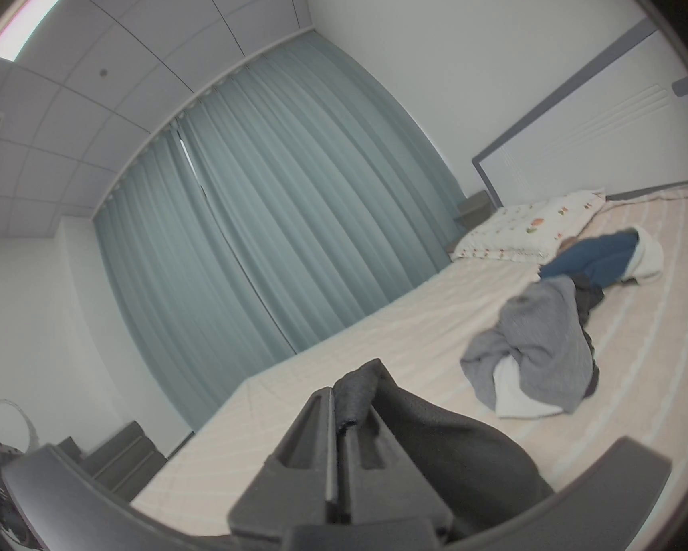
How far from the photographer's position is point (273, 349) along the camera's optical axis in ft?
4.813

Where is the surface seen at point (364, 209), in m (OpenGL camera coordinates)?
(0.147, 0.459, -1.406)

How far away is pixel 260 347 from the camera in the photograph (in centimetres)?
146.9

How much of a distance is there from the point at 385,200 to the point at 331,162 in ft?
1.547

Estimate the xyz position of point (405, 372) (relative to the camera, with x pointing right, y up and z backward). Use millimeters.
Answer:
(156, -241, -479)

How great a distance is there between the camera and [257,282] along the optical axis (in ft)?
4.746

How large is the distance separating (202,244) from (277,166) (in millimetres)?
846

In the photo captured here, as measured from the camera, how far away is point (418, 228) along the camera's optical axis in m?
1.434

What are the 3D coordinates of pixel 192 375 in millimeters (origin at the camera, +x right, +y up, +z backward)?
(-1417, -936, -1529)

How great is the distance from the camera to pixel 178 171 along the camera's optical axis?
1402 mm

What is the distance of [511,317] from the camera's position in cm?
27.7

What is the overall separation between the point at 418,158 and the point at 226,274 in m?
1.697

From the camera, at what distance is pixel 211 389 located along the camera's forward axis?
1529 millimetres

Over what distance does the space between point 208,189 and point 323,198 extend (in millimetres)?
961

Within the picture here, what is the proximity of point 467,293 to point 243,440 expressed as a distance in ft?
2.930

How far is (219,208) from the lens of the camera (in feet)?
4.650

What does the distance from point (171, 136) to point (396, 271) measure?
242.2 centimetres

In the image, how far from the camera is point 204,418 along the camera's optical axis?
1.574 m
